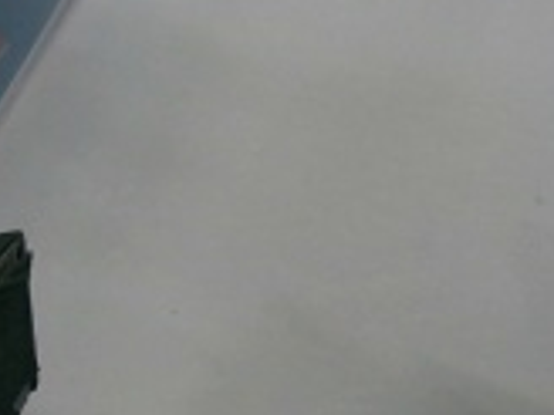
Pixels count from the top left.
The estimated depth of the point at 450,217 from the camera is 161 mm.
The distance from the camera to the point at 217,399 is 141 mm.
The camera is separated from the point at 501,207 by 162 mm.
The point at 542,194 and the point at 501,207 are 10 mm apart.
